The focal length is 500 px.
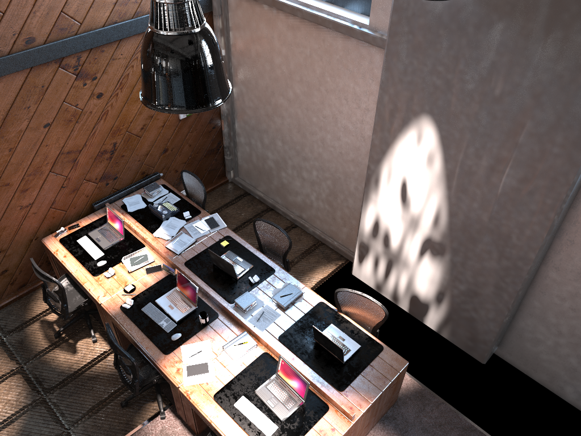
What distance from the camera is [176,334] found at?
5.04 metres

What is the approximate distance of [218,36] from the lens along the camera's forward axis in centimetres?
656

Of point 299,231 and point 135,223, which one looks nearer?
point 135,223

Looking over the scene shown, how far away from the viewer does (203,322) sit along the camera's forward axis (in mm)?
5131

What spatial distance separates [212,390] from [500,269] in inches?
116

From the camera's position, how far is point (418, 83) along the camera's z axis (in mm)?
4463

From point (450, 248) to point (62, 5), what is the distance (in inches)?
181

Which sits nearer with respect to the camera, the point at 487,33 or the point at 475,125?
the point at 487,33

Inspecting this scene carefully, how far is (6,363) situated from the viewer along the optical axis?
5.63 m

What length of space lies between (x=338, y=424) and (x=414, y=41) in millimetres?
3378

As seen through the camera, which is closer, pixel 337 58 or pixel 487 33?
pixel 487 33

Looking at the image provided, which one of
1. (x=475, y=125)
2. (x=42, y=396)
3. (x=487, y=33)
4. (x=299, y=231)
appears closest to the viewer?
(x=487, y=33)

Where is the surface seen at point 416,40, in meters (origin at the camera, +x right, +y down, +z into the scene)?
(1.07, -1.51, 4.27)

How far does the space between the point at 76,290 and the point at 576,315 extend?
5318mm

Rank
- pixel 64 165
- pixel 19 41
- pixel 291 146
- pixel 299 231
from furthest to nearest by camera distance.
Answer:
pixel 299 231 > pixel 291 146 > pixel 64 165 > pixel 19 41

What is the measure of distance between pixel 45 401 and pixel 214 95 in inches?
177

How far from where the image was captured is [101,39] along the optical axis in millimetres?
5457

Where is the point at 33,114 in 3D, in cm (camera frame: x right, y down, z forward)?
(-274, -111, 537)

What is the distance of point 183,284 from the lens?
5.32 metres

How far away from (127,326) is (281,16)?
12.4 feet

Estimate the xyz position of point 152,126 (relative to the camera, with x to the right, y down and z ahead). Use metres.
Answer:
(-1.80, -1.20, 6.58)

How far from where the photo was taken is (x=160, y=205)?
21.1 feet

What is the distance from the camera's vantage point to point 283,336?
5.08 metres
